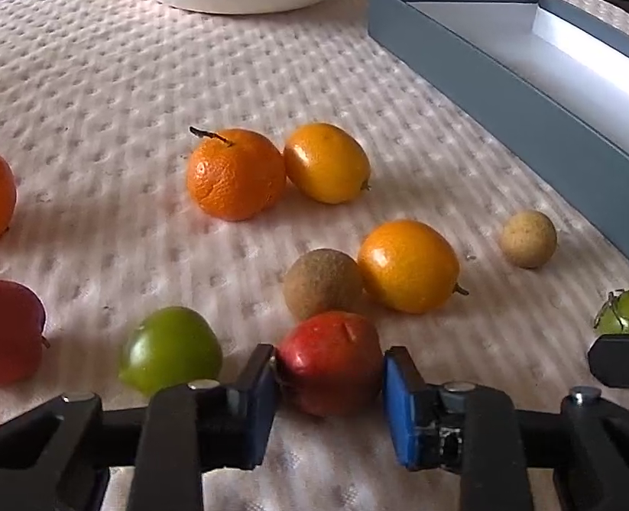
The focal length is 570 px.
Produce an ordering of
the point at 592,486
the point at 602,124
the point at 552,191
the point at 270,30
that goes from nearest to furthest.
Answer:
the point at 592,486
the point at 552,191
the point at 602,124
the point at 270,30

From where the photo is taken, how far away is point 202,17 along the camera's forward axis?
41.5cm

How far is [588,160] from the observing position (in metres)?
0.237

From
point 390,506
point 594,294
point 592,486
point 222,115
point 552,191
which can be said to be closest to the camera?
point 592,486

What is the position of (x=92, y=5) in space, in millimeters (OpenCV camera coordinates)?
(-191, -210, 427)

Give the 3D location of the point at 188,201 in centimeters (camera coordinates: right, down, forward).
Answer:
(-5.4, -2.3, 23.8)

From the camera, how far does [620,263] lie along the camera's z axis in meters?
0.226

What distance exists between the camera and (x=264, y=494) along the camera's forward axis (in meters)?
0.141

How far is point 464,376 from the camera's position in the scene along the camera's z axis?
0.178m

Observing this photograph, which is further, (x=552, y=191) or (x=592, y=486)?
(x=552, y=191)

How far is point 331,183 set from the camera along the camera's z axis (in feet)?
0.751

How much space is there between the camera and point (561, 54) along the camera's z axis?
0.419m

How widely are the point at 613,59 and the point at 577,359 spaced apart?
0.317 meters

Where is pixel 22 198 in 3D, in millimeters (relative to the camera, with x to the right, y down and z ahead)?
(-130, -24, 230)

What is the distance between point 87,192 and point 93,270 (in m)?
0.051

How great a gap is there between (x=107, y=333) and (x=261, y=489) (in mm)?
75

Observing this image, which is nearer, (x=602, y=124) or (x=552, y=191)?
(x=552, y=191)

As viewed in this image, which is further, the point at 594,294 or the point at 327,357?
the point at 594,294

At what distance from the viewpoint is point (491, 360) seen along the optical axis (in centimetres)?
18.3

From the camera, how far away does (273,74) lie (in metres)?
0.340

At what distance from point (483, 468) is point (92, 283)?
16.2 cm

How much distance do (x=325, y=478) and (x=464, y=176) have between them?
0.172m

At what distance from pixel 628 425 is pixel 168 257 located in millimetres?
169
